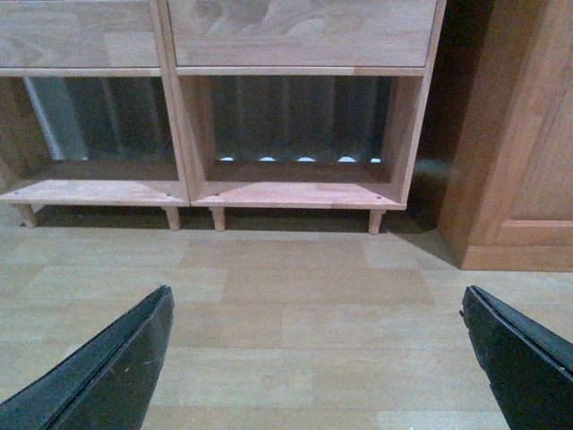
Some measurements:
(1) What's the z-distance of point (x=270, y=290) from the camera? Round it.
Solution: I'd estimate 87 centimetres.
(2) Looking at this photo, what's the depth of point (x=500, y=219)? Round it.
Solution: Maybe 85 centimetres.
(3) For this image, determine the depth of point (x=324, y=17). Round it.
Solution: Looks like 77 centimetres.
